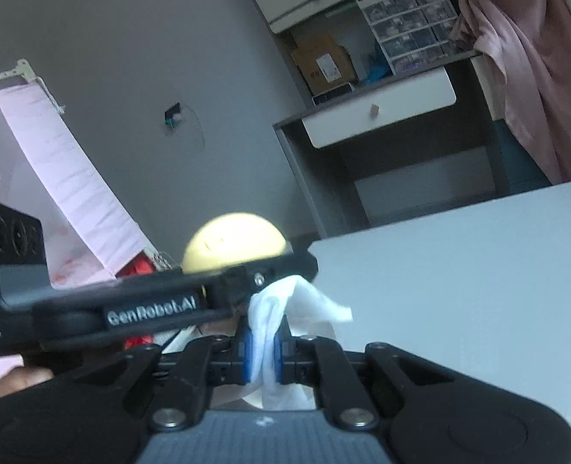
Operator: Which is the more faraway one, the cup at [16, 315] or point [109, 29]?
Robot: I can't find the cup in this picture.
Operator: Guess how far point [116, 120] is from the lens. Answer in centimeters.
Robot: 219.4 cm.
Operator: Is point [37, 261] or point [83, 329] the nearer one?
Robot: Point [83, 329].
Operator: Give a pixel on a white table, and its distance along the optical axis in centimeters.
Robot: [462, 282], 25.2 cm
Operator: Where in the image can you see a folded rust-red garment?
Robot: I don't see a folded rust-red garment.
